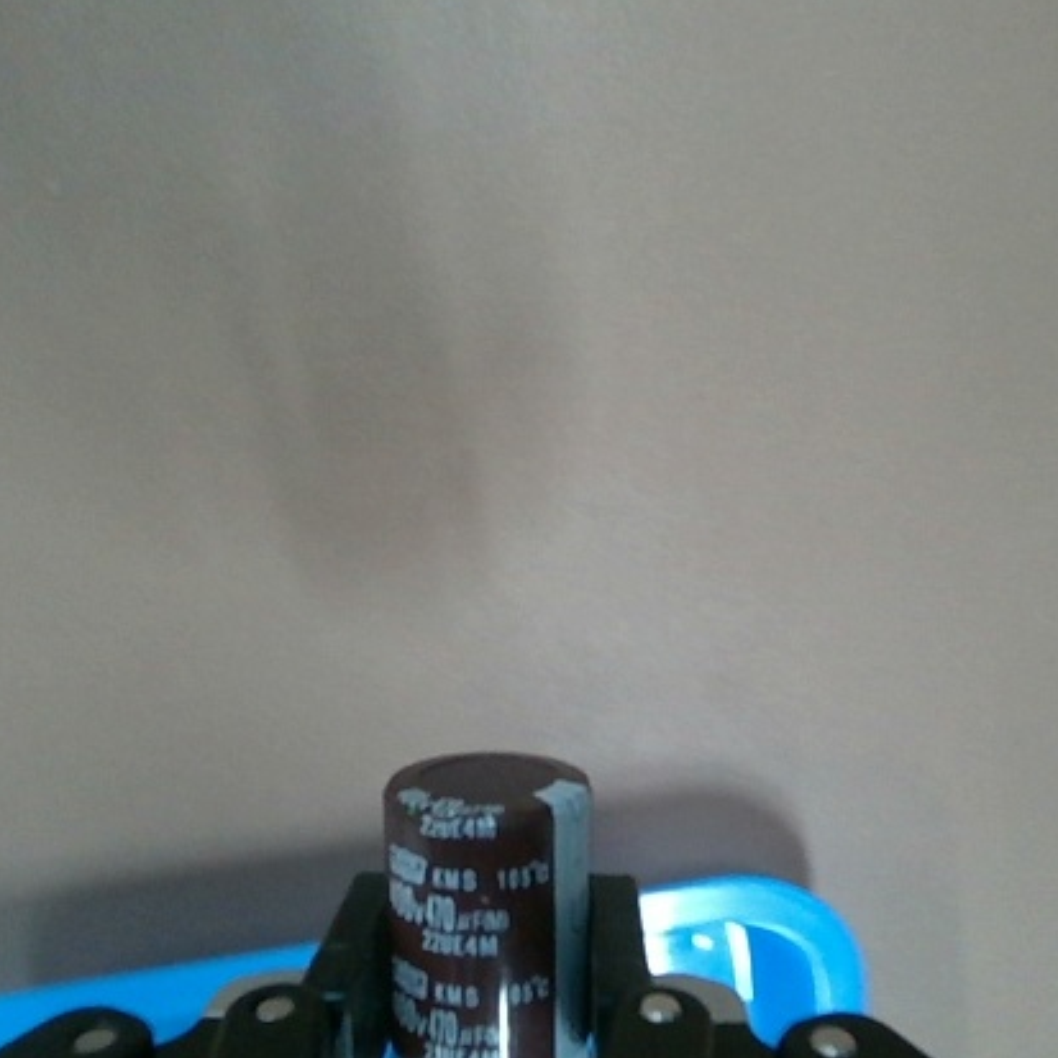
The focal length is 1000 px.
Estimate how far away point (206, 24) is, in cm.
21.8
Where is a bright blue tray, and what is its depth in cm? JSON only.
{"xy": [751, 946], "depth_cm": 28.8}
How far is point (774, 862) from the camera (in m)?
0.29
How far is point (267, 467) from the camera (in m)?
0.24
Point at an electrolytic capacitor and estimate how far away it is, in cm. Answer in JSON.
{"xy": [488, 951], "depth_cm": 13.0}
